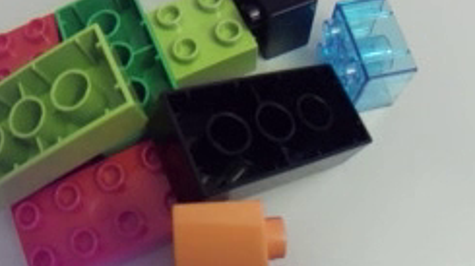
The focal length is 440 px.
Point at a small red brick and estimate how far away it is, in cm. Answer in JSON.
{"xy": [24, 43], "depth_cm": 15.3}
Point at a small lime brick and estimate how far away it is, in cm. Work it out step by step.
Location: (202, 30)
Edge pixels: (160, 55), (241, 23)
Size in pixels = sqrt((241 - 160)**2 + (55 - 23)**2) = 87 px
True size ~ 3.1 cm
Depth = focal length * true size / size in pixels = 440 * 3.1 / 87 = 15.7 cm
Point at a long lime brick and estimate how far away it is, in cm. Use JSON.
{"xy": [37, 127], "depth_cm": 11.9}
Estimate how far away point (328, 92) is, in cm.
14.2
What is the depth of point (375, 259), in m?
0.149
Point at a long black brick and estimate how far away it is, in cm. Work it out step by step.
Location: (260, 131)
Edge pixels: (258, 73), (279, 176)
Size in pixels = sqrt((279 - 258)**2 + (176 - 73)**2) = 105 px
True size ~ 3.2 cm
Depth = focal length * true size / size in pixels = 440 * 3.2 / 105 = 13.4 cm
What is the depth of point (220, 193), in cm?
11.7
